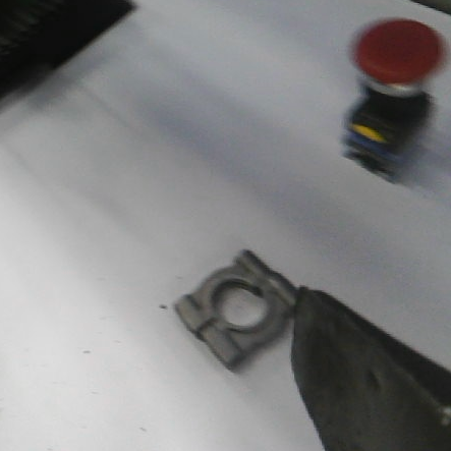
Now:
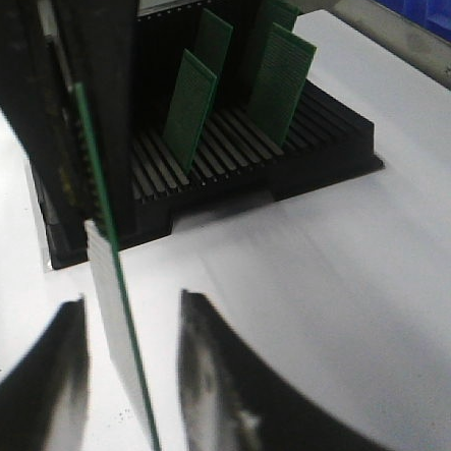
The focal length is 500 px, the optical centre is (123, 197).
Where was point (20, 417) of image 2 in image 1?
on the gripper
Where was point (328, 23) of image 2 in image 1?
out of view
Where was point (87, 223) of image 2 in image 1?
moved
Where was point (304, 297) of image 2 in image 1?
[87, 138]
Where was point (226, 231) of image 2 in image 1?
[17, 110]
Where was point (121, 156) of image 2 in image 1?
moved
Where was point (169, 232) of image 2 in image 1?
out of view
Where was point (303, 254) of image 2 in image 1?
[82, 104]
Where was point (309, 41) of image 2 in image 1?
out of view
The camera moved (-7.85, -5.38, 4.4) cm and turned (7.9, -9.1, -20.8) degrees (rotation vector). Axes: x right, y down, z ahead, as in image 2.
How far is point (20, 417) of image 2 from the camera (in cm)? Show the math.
In image 1: it moves with the camera, so can't triangulate
Estimated depth ≈ 7.0 cm
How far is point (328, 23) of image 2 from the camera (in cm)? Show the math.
In image 1: out of view, so can't triangulate
Estimated depth ≈ 57.5 cm
